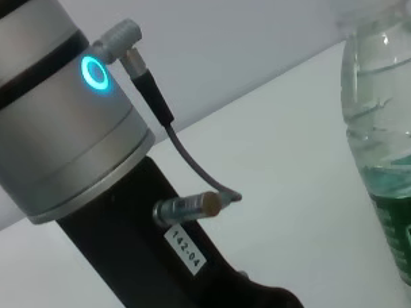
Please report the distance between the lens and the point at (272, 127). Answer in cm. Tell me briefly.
76.4 cm or so.
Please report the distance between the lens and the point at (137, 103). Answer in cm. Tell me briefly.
85.1 cm or so.
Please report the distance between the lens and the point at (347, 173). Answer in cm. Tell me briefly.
60.1 cm or so.
